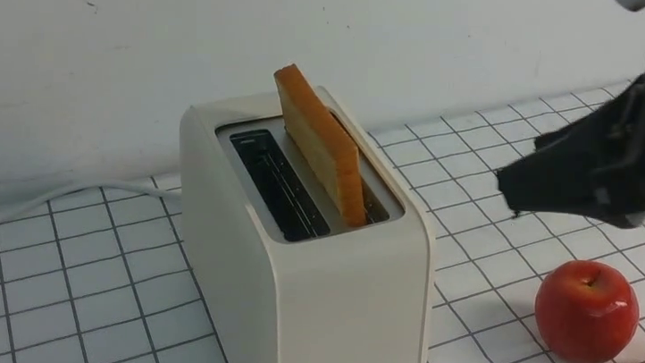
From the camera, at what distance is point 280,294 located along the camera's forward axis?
1.589 feet

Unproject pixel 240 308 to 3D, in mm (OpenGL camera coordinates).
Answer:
(-54, -85, -550)

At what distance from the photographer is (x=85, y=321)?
0.671 metres

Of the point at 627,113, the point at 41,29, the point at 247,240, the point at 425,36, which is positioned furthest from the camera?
the point at 425,36

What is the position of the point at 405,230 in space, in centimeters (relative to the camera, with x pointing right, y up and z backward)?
(5.3, -3.1, -51.8)

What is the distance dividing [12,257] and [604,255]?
21.21 inches

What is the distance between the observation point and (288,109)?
0.552 m

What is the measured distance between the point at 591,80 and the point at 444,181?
11.77 inches

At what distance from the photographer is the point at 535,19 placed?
0.917 m

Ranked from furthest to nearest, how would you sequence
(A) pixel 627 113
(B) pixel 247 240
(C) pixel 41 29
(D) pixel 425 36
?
1. (D) pixel 425 36
2. (C) pixel 41 29
3. (B) pixel 247 240
4. (A) pixel 627 113

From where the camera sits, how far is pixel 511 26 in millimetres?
912

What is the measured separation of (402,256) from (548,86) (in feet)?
1.842

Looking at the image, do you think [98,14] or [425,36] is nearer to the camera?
[98,14]

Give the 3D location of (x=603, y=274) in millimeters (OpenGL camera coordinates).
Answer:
(221, -74, -621)

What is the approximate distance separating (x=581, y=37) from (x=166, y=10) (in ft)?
1.657

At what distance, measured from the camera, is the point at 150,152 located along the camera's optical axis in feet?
2.720

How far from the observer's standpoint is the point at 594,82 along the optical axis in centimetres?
101.6

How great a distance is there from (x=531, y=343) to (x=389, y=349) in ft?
0.572

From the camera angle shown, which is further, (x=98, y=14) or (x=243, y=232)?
(x=98, y=14)

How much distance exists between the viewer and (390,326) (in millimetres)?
539

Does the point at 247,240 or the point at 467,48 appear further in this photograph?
the point at 467,48

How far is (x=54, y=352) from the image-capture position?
25.36 inches

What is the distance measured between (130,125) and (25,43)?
127 mm
